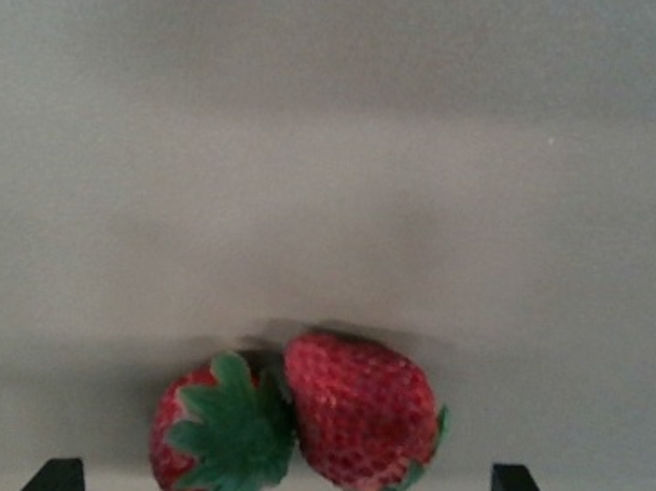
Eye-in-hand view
Q: What's the depth to the point at (105,426)? [cm] Roughly is fine.
A: Somewhere near 17 cm.
Q: need distance the point at (512,401) to the point at (22,80)
[cm] Roughly is fine.
A: Looks like 13 cm.
Q: Compute the norm of the vector from the point at (73,284) to the point at (105,426). [cm] Roughly is fine.
A: Somewhere around 4 cm.
Q: How distant is the point at (335,417) from the point at (163,468)? [cm] Roughly is fine.
A: Roughly 4 cm in a straight line.
Q: From this vantage point, how far off is the point at (22,80)? [cm] Roughly is fine.
A: It's roughly 13 cm from the lens.
Q: the point at (163,468) further than 7 cm from cam
A: Yes.
Q: Estimate the camera's range to the point at (559,222). [cm] Roughly is fine.
A: It's about 15 cm away.
